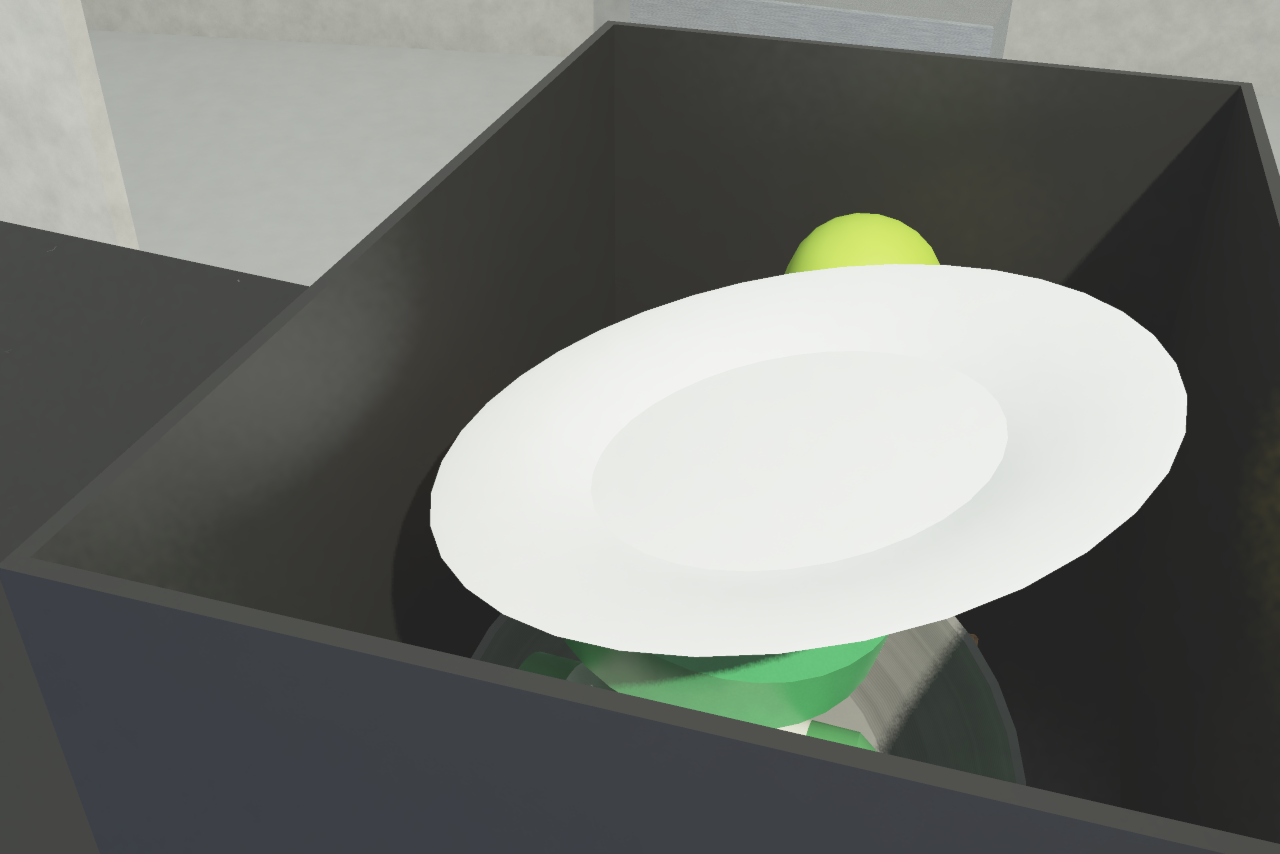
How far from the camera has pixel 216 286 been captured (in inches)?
31.80

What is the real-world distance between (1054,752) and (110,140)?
1.637 meters

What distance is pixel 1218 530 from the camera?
38.6cm

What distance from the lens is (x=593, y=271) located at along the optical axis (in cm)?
57.3

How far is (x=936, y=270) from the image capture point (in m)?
0.425

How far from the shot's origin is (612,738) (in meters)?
0.218

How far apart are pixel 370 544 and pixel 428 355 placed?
0.212 ft

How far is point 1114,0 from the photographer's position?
3518 mm

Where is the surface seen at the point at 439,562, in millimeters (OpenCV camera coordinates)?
(-72, 49, 452)

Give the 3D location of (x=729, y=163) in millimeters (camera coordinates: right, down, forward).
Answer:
(40, -117, 559)

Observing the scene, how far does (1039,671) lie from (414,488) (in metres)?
0.275

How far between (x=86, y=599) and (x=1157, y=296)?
0.448m

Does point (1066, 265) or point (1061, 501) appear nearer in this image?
point (1061, 501)

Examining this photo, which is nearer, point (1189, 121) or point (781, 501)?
point (781, 501)

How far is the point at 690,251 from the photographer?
58.9 centimetres

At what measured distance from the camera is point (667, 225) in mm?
585

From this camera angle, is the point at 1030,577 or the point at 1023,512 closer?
the point at 1030,577
